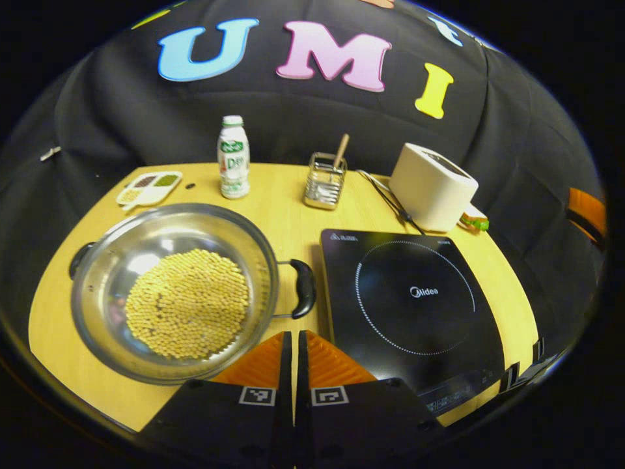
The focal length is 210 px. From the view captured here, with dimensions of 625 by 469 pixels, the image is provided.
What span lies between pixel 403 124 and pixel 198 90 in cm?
72.0

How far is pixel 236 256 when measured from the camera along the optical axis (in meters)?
0.28

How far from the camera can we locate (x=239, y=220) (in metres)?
0.27

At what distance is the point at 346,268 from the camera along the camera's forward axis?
0.838 ft

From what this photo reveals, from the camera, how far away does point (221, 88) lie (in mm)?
445

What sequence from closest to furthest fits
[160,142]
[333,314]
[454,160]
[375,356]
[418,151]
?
[375,356]
[333,314]
[418,151]
[160,142]
[454,160]

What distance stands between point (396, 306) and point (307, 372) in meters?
0.17

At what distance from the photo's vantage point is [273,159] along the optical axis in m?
0.66

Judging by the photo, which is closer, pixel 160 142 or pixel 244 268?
pixel 244 268

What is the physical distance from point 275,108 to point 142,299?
2.159 feet

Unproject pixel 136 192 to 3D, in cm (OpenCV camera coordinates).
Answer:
(-43.6, -12.5, 37.4)

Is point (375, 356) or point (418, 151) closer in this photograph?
point (375, 356)

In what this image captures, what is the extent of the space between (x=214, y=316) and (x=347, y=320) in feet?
0.52

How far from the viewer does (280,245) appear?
1.156 feet

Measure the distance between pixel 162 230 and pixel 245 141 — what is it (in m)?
0.25

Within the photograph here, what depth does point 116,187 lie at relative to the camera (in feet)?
1.31

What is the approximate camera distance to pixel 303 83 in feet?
1.59

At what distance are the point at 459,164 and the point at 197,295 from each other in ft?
3.73

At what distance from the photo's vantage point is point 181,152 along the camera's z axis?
1.810ft

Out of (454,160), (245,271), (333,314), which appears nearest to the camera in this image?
(333,314)

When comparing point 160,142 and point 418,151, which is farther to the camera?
point 160,142

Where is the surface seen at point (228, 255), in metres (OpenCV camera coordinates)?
(-0.123, 0.035, 0.285)

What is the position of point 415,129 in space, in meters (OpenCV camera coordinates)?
(0.412, -0.459, 0.641)
